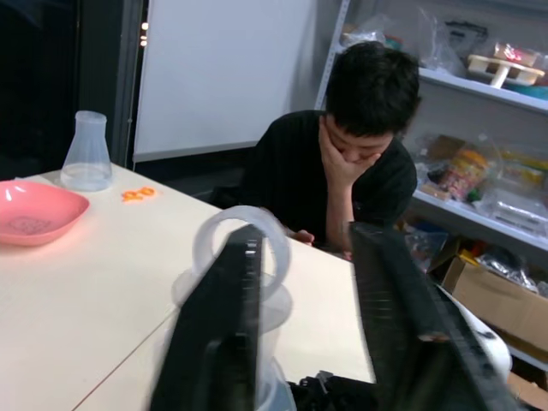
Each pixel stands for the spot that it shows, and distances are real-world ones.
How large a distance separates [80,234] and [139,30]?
25.21 inches

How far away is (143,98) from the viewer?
3.188ft

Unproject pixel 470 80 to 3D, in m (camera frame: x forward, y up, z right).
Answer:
(1.370, 0.539, 0.822)

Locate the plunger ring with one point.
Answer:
(204, 242)

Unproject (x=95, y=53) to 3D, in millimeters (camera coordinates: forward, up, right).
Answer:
(907, 428, -481)

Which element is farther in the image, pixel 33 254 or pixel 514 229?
pixel 514 229

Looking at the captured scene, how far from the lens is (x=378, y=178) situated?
32.73 inches

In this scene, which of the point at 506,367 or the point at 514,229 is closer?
the point at 506,367

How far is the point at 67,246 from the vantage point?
46.0 cm

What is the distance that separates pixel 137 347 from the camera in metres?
0.35

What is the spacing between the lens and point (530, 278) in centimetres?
138.8

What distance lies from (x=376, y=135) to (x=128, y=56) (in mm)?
688

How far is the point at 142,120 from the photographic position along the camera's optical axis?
3.271 feet

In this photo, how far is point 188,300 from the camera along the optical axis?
0.07 meters

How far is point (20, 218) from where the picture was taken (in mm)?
477

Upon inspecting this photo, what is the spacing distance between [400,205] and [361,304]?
825mm

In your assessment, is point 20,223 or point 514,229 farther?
point 514,229

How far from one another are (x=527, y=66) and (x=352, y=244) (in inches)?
60.83
